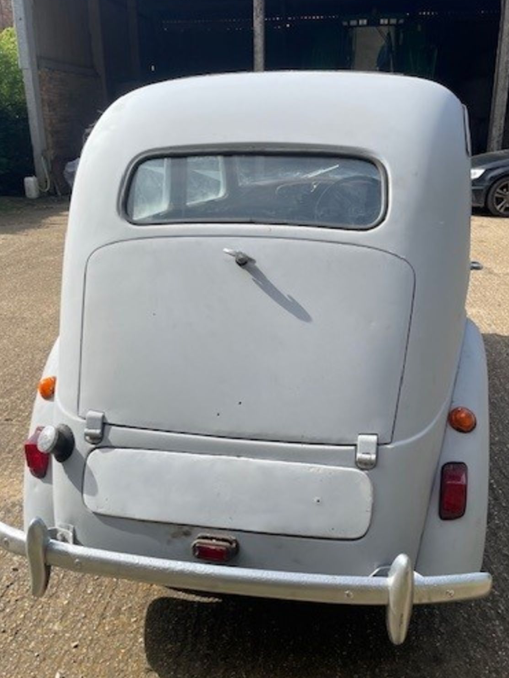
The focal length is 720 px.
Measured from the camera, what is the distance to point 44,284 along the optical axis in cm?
837

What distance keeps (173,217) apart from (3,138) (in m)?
15.0

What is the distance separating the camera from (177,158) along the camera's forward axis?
2.87m

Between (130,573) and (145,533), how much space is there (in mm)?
175

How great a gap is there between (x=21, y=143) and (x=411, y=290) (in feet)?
52.0

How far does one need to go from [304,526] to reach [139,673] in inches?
36.6

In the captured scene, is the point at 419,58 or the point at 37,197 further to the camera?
the point at 419,58

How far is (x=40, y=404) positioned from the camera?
297cm

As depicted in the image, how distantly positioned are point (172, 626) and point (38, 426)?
3.23ft

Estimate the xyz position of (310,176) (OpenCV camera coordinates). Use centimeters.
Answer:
(21, -61, 277)

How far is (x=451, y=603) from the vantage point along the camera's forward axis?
119 inches

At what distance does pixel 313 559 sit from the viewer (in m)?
2.36

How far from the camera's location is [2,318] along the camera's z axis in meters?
7.03

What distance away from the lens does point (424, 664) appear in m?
2.70

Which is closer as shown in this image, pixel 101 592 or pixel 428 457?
pixel 428 457

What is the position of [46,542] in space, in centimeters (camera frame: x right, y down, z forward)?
(-69, 68, 236)

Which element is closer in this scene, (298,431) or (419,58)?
(298,431)

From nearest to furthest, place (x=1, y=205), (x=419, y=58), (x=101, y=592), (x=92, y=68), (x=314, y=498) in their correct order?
(x=314, y=498)
(x=101, y=592)
(x=1, y=205)
(x=92, y=68)
(x=419, y=58)

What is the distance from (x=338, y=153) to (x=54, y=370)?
4.82ft

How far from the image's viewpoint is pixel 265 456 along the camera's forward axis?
7.92 ft

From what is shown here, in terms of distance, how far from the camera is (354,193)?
2.71 metres

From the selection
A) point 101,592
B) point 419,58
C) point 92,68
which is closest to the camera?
point 101,592

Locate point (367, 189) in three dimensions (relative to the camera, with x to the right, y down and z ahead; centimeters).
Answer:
(41, -55, 271)
